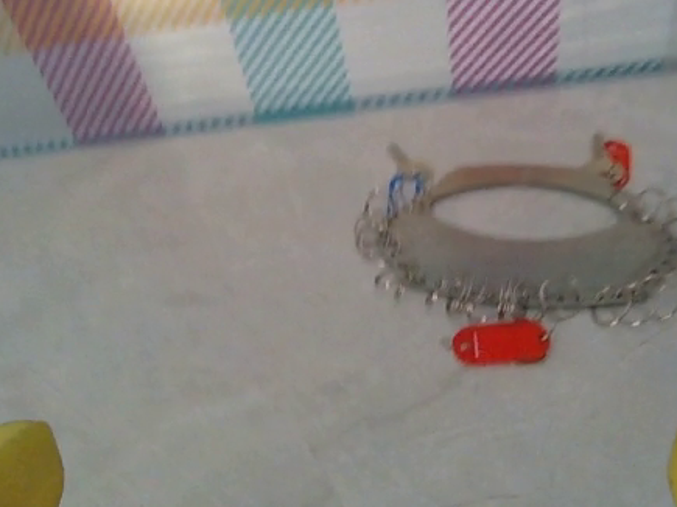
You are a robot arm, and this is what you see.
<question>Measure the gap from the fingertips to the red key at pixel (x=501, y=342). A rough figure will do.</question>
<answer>The red key at pixel (x=501, y=342) lies roughly 9 inches from the fingertips.</answer>
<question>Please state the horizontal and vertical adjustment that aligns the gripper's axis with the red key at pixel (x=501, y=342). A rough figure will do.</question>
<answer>To line the gripper up with the red key at pixel (x=501, y=342) in its own frame, it should move 3 inches to the right and 5 inches down.</answer>
